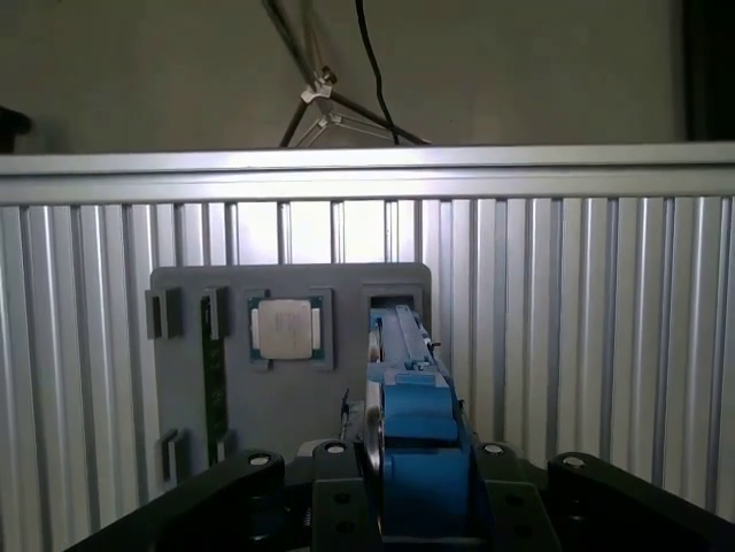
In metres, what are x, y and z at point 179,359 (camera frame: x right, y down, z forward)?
(-0.138, 0.057, 0.335)

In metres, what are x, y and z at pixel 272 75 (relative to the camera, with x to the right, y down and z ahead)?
(-0.230, -0.506, 1.108)

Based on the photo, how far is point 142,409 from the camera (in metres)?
0.345

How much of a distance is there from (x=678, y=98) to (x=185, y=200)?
3.939ft

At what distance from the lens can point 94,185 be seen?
33.7 cm

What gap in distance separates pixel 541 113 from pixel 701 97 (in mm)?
352

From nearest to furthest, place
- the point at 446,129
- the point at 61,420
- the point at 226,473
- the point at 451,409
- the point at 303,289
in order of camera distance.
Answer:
the point at 226,473
the point at 451,409
the point at 303,289
the point at 61,420
the point at 446,129

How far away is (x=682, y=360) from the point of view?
1.085ft

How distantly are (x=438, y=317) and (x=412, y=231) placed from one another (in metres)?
0.066

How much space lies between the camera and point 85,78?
1.131 m

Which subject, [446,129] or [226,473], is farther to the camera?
[446,129]

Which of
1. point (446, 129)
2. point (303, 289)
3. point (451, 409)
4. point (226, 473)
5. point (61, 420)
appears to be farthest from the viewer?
point (446, 129)

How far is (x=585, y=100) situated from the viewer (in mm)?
1075

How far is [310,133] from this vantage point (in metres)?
1.074

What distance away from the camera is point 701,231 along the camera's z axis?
1.073 feet

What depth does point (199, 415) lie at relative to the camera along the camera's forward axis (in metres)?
0.337

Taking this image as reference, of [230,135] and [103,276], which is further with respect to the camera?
[230,135]

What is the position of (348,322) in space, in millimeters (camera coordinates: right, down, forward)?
(-13, 29, 329)

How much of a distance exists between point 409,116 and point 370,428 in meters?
1.064

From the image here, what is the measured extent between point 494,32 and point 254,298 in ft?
3.426

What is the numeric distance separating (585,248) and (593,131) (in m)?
0.900

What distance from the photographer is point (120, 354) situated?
0.344 m

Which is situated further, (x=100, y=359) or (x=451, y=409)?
(x=100, y=359)
